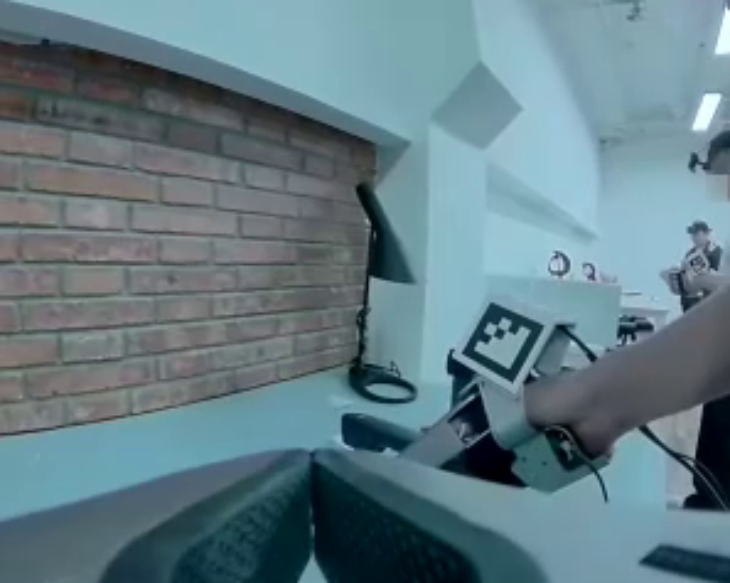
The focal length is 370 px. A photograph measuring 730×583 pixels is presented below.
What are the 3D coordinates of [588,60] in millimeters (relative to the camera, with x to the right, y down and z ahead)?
(2326, -2260, 3125)

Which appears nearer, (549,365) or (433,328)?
(549,365)

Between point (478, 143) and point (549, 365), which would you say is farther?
point (478, 143)

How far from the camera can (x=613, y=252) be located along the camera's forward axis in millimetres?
5114

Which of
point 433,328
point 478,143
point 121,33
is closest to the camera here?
point 121,33

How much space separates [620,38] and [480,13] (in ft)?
10.130

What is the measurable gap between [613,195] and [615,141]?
827 mm

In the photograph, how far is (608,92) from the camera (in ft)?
12.265

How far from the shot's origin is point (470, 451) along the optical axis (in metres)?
0.293

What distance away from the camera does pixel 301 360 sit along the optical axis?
956 millimetres

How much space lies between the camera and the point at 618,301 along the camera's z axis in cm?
132.8

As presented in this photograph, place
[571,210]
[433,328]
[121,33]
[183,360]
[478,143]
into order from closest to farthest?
[121,33] < [183,360] < [433,328] < [478,143] < [571,210]

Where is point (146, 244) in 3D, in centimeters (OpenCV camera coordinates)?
(-40.5, -8.4, 61.4)

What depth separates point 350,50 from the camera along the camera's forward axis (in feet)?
2.608

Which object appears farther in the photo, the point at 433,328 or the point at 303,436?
the point at 433,328

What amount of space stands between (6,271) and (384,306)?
0.937m

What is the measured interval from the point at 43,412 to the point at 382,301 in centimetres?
89.8

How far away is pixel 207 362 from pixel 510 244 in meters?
2.038

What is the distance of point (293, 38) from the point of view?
661 mm

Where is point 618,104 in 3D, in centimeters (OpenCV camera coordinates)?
(327.6, -227.8, 399.7)

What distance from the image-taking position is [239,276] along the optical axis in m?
0.785

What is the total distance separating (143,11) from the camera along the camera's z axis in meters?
0.426

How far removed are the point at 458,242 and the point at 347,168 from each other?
1.389 feet
